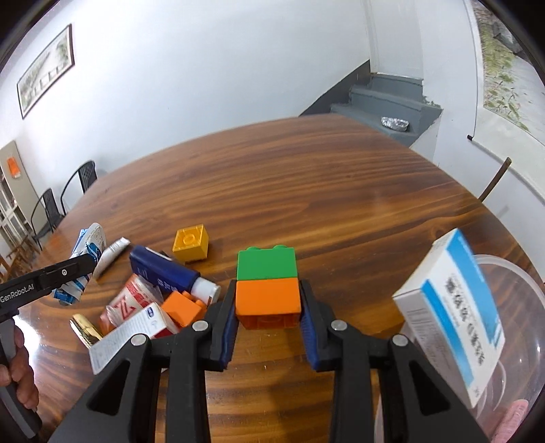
distance between the white carton at (432, 308) and the orange brick at (264, 303) - 3.3 in
object width the orange brick at (264, 303) - 1.2 in
depth reading for the orange brick at (264, 303) - 3.7 in
